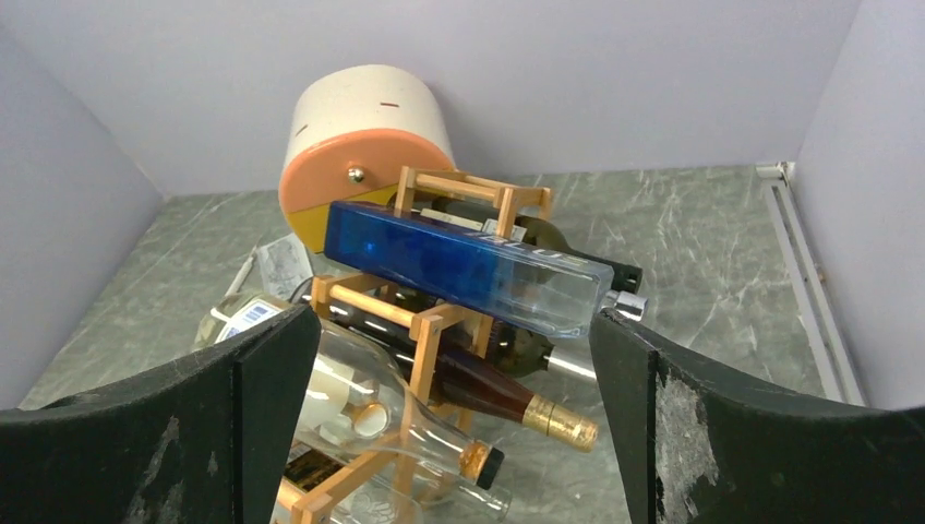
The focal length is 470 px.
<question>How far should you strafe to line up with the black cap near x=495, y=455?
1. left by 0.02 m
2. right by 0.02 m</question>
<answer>2.</answer>
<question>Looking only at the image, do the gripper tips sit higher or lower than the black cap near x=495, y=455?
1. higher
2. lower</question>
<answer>1.</answer>
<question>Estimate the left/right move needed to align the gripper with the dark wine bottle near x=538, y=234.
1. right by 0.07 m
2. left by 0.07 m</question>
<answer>1.</answer>
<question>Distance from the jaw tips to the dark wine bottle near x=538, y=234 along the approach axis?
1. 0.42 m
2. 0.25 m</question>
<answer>2.</answer>
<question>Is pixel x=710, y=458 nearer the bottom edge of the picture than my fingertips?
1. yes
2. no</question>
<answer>1.</answer>
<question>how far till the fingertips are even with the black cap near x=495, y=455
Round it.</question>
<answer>0.03 m</answer>
